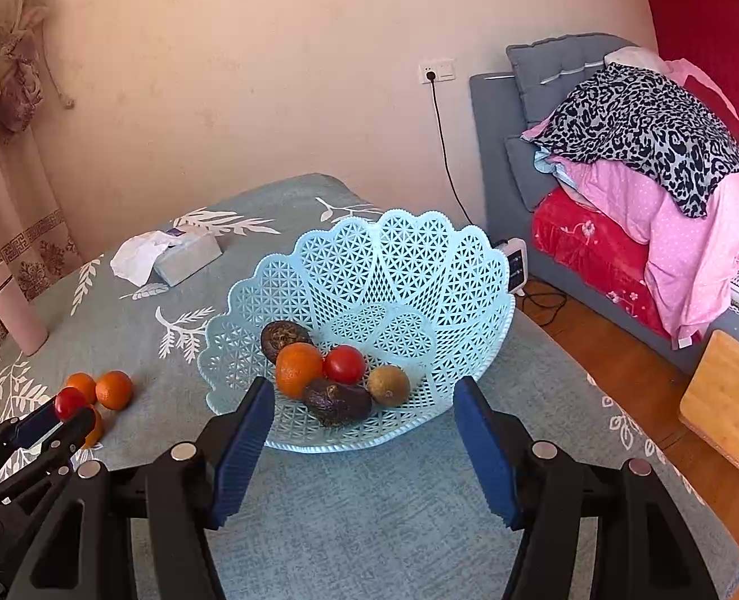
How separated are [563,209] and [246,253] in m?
1.22

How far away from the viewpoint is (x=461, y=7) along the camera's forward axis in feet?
3.52

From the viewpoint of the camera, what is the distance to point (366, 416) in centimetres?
19.6

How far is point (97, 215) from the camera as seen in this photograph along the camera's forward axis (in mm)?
929

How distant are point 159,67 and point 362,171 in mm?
875

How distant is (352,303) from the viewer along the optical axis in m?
0.30

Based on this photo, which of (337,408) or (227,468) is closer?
(227,468)

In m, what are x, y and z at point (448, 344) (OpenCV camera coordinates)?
(0.054, 0.030, 0.234)

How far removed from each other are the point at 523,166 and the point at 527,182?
72 millimetres

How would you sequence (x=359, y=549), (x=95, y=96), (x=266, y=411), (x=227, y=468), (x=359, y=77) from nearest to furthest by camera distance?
(x=227, y=468)
(x=266, y=411)
(x=359, y=549)
(x=95, y=96)
(x=359, y=77)

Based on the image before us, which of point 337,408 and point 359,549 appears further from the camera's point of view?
point 337,408

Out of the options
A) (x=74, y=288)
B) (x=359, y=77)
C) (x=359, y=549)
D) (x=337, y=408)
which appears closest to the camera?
(x=359, y=549)

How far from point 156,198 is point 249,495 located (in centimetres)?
117.1

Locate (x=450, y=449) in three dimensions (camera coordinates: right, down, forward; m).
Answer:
(0.045, 0.082, 0.174)

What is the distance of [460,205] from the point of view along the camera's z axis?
1.51 meters

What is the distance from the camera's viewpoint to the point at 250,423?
9.0 cm

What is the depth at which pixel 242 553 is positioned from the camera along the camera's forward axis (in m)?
0.14

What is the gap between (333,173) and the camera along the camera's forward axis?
1245 millimetres

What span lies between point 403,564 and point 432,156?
4.819ft

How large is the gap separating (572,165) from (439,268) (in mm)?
1169

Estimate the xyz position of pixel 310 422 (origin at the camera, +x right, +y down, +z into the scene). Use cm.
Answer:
(-3.7, 7.8, 20.7)

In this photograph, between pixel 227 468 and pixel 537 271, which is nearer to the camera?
pixel 227 468

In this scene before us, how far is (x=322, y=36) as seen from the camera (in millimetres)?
976
